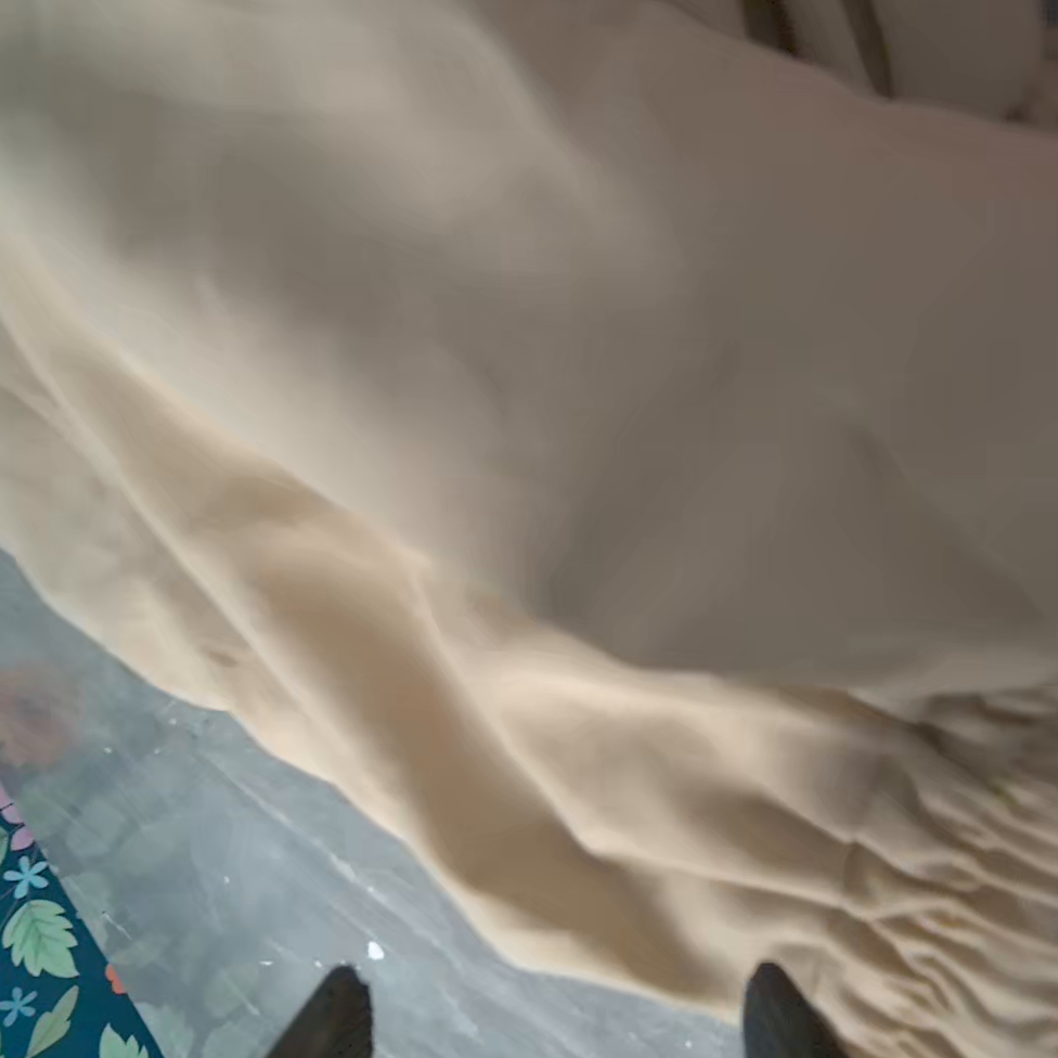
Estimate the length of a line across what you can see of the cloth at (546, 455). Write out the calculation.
Physical size ~ 14.1 cm
Edge pixels: (382, 824), (732, 37)
Size in the image = sqrt((732 - 382)**2 + (824 - 37)**2) = 861 px
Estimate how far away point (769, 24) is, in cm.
9.5
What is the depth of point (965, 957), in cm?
10.6
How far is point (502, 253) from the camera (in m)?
0.10
